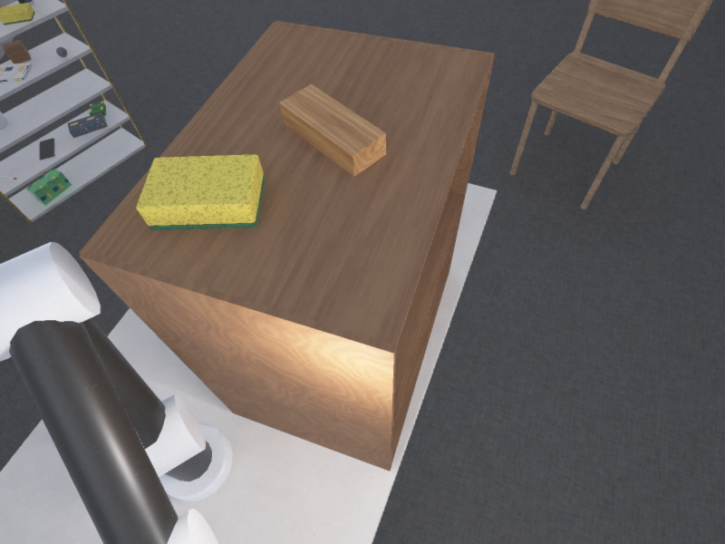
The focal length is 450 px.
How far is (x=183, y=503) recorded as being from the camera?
75.1 cm

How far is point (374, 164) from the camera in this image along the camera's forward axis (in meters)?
0.46

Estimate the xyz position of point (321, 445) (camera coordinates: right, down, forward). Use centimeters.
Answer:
(-7.2, 30.3, 78.8)

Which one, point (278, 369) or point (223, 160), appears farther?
point (278, 369)

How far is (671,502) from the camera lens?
1.47 metres

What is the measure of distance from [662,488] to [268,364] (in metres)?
1.61

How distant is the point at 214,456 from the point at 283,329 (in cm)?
48.6

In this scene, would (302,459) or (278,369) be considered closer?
(278,369)

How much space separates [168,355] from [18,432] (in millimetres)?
1283

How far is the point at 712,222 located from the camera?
2.09 metres

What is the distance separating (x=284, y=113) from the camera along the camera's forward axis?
0.49m

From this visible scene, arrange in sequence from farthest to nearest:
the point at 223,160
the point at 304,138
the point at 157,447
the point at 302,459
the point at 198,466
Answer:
1. the point at 302,459
2. the point at 198,466
3. the point at 157,447
4. the point at 304,138
5. the point at 223,160

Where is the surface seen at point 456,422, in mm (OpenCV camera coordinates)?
(342, 550, 1644)

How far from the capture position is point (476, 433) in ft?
5.32

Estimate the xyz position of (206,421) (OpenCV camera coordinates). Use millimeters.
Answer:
(-286, 272, 825)

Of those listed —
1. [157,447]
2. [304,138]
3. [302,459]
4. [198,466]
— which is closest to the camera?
[304,138]

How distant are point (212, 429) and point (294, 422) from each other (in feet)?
0.58

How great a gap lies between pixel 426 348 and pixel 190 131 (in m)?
0.58

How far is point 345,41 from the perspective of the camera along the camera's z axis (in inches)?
23.30

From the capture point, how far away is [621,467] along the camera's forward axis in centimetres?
153.9

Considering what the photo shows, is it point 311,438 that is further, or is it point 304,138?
point 311,438

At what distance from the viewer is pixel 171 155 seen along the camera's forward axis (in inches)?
19.07

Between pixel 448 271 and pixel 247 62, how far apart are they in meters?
0.57
